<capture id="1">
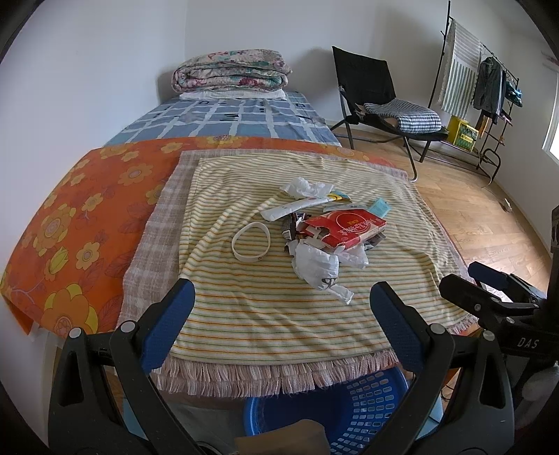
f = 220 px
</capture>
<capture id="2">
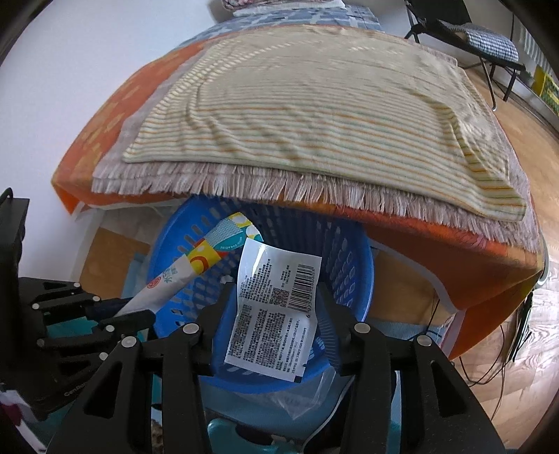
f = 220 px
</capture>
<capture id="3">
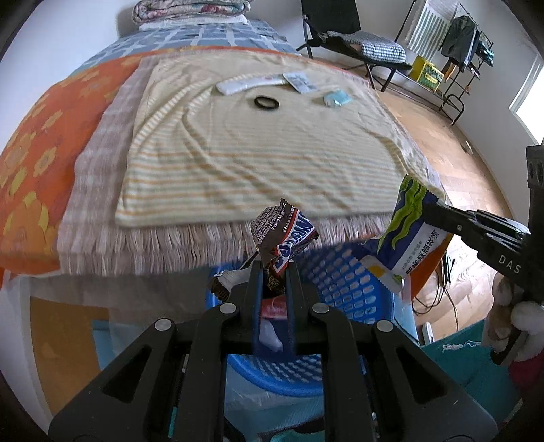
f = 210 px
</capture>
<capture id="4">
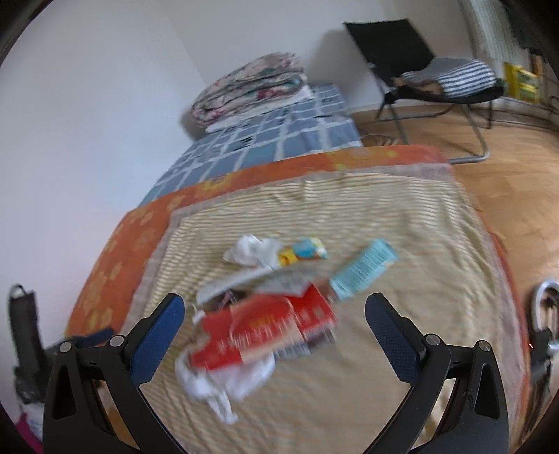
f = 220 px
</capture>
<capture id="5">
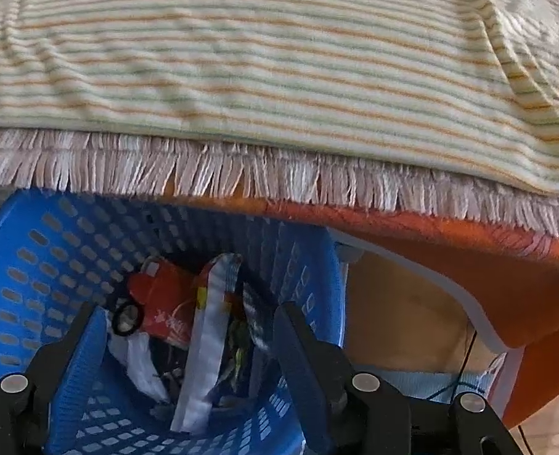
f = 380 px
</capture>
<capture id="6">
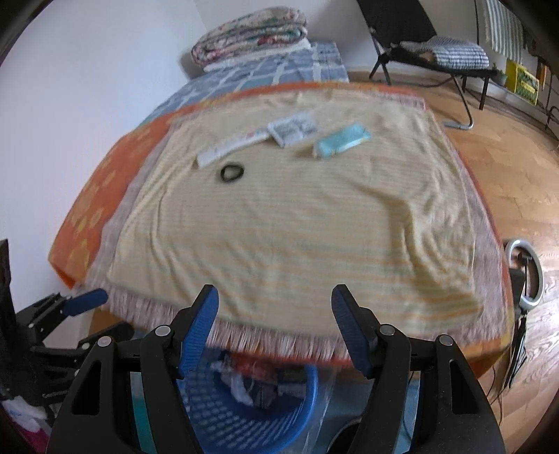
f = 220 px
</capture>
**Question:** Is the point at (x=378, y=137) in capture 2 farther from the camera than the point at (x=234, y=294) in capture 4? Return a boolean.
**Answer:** false

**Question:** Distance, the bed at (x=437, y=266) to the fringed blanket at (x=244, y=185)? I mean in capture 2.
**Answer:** 11.7 inches

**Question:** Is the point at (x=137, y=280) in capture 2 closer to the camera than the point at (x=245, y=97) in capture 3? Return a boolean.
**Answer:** false

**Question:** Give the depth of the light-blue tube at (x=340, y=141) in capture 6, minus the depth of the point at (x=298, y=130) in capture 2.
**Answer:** 3.9 inches

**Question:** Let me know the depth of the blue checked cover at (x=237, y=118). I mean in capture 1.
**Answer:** 33.3 inches

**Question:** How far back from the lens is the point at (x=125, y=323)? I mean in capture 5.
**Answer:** 14.0 inches

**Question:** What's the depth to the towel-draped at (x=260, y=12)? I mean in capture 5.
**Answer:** 7.6 inches

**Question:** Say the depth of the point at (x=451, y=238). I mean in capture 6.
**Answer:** 7.3 inches

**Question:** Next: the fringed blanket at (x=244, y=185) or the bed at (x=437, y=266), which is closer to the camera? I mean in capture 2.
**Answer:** the fringed blanket

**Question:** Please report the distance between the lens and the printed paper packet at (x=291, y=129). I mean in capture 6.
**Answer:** 12.8 inches

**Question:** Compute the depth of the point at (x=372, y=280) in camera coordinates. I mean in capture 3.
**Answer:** 11.1 inches

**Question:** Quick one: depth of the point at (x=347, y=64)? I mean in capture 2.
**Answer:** 9.2 inches

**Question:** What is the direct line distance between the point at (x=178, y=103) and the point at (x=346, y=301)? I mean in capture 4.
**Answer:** 59.5 inches

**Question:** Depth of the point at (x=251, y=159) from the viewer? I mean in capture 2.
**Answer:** 7.1 inches

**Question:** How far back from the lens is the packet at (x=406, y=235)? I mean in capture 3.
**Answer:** 6.5 inches

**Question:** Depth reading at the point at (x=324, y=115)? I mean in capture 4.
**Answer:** 29.5 inches

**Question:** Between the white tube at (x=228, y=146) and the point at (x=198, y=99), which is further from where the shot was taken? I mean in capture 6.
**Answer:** the point at (x=198, y=99)

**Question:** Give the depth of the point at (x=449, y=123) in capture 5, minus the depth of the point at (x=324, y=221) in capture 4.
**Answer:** -6.2 inches

